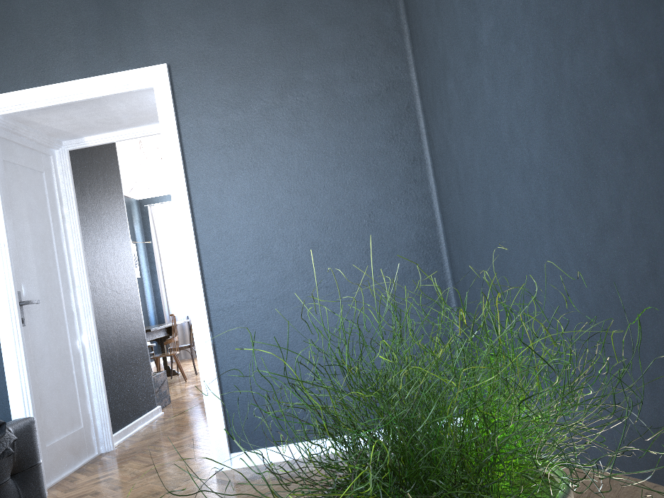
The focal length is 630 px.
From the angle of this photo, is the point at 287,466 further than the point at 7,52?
No

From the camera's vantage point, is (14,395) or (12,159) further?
(12,159)

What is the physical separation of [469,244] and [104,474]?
8.70 ft

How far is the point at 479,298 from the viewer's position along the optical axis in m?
2.69

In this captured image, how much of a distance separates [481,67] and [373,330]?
1.82 meters

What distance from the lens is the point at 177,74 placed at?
357cm

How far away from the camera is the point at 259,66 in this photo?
354 centimetres

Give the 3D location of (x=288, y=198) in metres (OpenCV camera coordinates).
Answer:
(-0.24, -0.28, 3.51)

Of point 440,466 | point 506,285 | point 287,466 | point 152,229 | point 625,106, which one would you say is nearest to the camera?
point 440,466

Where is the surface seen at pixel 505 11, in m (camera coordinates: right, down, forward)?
(0.44, -0.60, 1.59)

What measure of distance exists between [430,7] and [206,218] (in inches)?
64.5

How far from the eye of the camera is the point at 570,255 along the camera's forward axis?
4.60ft

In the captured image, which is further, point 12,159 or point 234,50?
point 12,159

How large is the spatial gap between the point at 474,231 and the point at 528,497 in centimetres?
210

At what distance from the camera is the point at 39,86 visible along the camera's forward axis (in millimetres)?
3612

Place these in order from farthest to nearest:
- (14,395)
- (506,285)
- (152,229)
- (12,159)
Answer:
(152,229)
(12,159)
(14,395)
(506,285)

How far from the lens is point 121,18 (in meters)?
3.60

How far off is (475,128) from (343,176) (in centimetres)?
138

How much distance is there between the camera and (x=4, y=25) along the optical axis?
3.64 meters

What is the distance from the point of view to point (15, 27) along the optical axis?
143 inches

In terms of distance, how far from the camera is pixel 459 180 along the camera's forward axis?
2.68 meters

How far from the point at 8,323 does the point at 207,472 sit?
54.5 inches

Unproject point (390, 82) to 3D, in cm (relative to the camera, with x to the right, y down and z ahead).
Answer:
(32, -93, 350)
